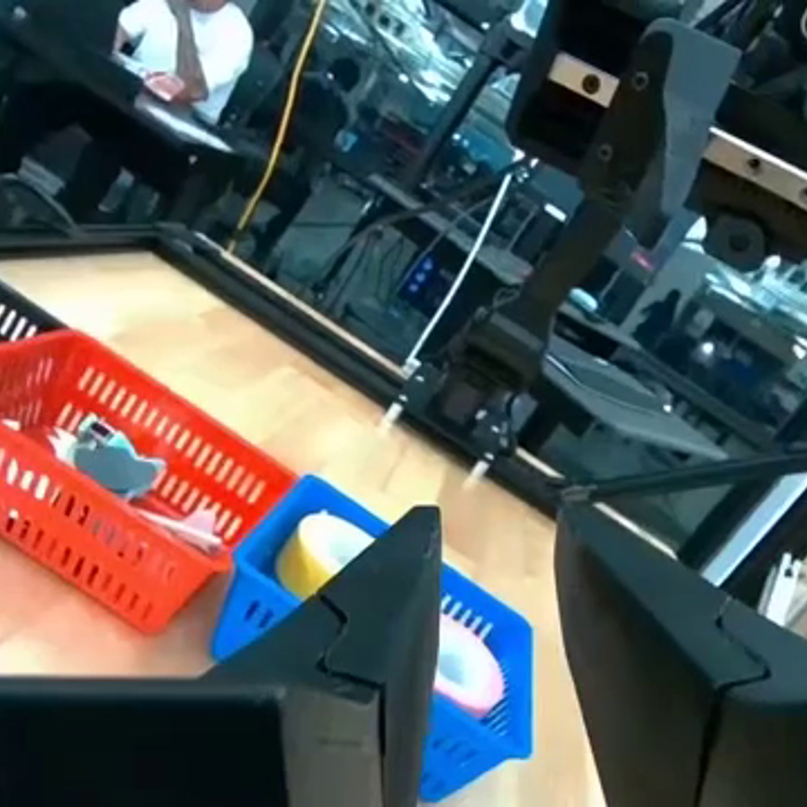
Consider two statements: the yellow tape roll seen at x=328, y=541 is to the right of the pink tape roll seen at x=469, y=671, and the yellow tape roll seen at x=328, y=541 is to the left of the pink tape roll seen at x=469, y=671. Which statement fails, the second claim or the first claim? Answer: the first claim
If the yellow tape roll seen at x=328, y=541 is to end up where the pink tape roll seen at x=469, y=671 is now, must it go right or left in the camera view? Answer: right
